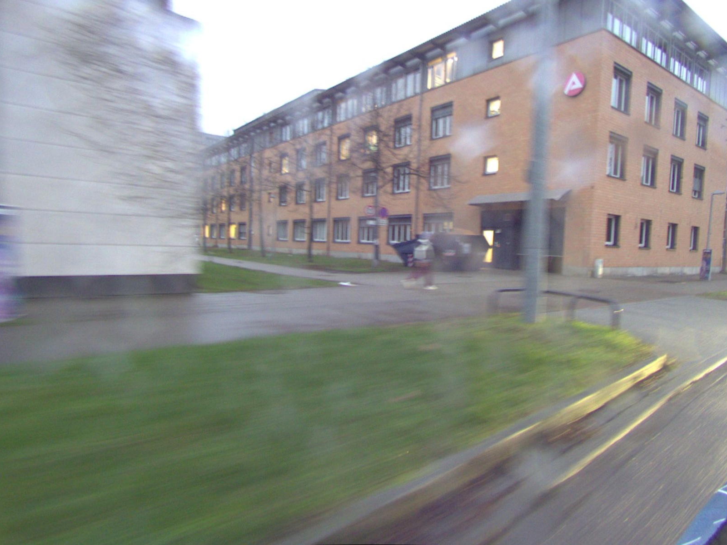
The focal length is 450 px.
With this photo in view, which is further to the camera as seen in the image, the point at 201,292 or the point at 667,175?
the point at 667,175

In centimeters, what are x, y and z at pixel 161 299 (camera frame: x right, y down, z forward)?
(-401, 51, 903)

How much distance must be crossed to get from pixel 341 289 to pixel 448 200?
18227 mm

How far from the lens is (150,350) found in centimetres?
966

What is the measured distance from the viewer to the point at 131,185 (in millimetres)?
9356

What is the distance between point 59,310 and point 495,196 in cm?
2123

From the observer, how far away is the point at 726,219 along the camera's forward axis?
31.5 m

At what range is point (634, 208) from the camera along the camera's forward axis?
22997mm

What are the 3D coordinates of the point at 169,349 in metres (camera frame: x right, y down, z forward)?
(-4.22, 1.61, 9.90)

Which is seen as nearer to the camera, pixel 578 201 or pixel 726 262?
pixel 578 201

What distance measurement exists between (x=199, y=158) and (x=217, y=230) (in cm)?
5606

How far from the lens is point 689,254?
27.8 meters

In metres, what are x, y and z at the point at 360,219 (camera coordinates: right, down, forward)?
(-0.21, -4.08, 36.04)

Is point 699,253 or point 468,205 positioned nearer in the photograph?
point 468,205

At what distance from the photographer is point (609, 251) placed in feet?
71.2

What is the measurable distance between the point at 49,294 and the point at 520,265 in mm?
22978

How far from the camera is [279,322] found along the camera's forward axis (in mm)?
7096

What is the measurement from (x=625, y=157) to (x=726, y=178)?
14742 millimetres

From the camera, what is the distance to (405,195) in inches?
1229

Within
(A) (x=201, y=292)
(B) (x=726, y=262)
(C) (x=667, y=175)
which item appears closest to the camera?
(A) (x=201, y=292)

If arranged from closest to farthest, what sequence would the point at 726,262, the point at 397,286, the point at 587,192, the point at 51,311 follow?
the point at 51,311 → the point at 397,286 → the point at 587,192 → the point at 726,262

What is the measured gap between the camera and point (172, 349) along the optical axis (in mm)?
9893

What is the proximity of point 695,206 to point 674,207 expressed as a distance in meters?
3.42
